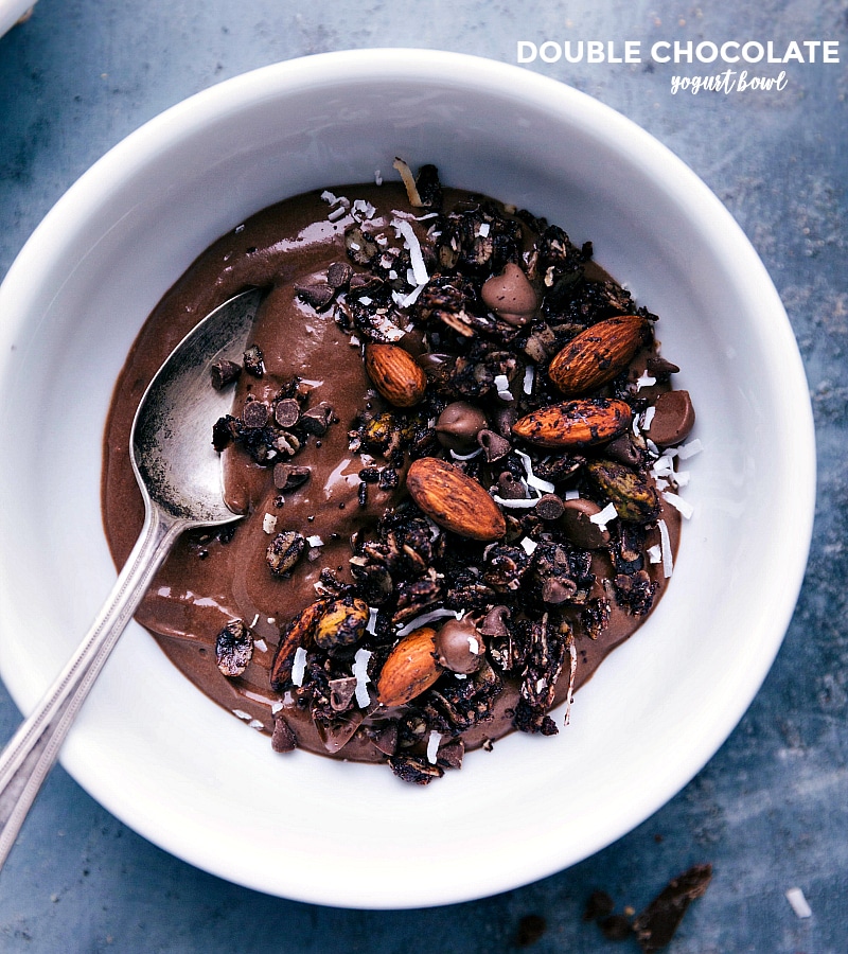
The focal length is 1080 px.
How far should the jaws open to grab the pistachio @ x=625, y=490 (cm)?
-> 0.8 cm
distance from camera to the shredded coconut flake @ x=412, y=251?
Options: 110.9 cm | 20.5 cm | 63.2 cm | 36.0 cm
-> 20.5 cm
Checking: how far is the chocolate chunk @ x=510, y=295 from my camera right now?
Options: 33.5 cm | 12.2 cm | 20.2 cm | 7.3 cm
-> 20.2 cm
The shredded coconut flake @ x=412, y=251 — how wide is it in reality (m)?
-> 0.002 m
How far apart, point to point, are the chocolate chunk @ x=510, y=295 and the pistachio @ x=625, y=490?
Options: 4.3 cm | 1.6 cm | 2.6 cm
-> 4.3 cm
